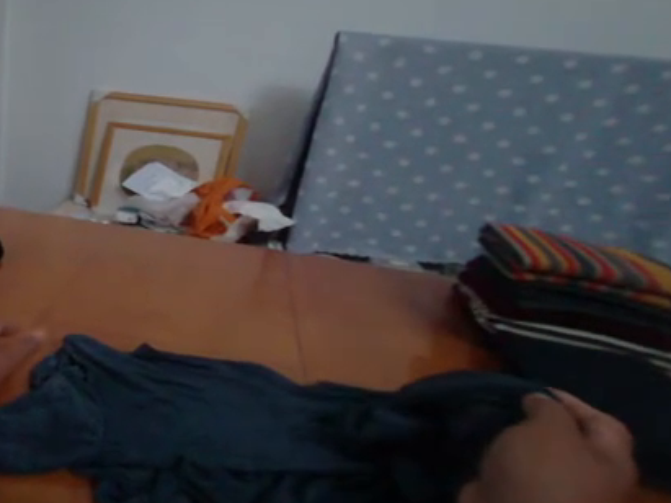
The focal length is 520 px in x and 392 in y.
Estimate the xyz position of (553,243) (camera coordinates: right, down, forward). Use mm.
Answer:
(233, -18, 759)

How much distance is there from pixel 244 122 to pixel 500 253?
3.229 ft

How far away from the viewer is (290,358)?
1.993ft

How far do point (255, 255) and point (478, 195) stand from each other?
0.830 m

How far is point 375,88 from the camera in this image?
4.428 ft

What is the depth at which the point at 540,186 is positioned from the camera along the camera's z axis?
155.1 centimetres

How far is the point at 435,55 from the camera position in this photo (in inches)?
51.15

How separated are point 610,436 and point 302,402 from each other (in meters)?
0.200

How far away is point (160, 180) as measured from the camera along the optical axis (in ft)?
4.811

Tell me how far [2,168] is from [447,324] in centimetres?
146.0

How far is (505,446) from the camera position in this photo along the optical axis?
1.283ft

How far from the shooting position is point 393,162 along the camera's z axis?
1.464m

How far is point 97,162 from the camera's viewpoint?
1.490 metres

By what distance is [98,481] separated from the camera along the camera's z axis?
0.364m

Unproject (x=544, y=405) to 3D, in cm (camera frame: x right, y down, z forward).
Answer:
(12.1, 13.0, 43.6)

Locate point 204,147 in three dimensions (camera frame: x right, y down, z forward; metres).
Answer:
(-0.376, -0.419, 1.544)

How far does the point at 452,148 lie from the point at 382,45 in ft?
1.231
